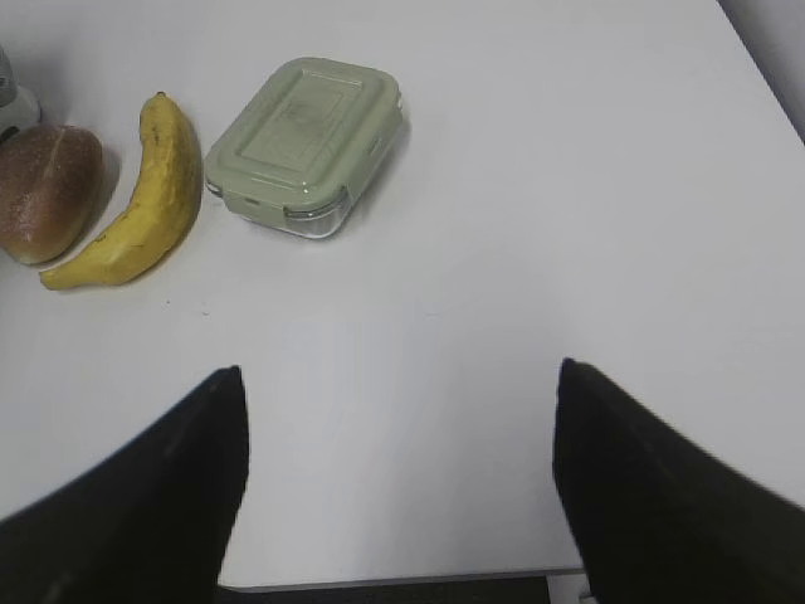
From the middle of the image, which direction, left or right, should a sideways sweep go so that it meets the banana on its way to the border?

left

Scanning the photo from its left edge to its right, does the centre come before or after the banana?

after

